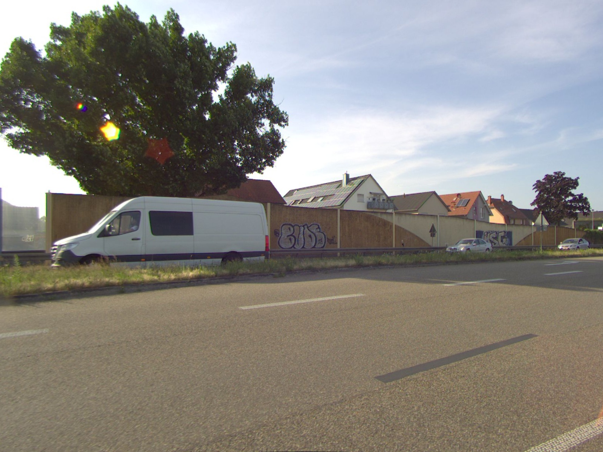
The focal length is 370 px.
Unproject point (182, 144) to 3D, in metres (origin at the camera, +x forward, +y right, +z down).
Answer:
(24.91, -7.93, -5.21)

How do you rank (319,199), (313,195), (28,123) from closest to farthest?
(28,123)
(319,199)
(313,195)

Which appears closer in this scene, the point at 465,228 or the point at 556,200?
the point at 465,228

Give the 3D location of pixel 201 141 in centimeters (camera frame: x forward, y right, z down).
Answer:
(2285, -611, -500)

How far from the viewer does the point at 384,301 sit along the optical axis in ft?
23.9

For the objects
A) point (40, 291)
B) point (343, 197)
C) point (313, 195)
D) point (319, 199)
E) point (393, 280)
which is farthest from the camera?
point (313, 195)

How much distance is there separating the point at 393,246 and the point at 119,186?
19666 millimetres

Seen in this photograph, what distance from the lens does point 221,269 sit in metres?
10.3

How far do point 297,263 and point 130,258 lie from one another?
17.5 ft

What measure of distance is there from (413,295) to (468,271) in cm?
554

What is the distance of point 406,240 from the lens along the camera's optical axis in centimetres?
3255

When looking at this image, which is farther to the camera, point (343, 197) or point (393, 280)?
point (343, 197)

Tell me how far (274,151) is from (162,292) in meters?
21.9

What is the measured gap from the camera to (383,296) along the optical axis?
791cm

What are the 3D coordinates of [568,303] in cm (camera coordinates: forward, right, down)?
(741, 541, 152)

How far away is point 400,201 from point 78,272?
65302 millimetres

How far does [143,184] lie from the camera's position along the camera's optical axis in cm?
2403

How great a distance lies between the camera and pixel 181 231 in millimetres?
12376

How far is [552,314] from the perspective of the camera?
21.2 feet

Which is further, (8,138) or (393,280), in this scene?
(8,138)

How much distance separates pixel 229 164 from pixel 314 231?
7451 mm

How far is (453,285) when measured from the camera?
9447mm

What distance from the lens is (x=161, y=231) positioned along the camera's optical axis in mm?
12104
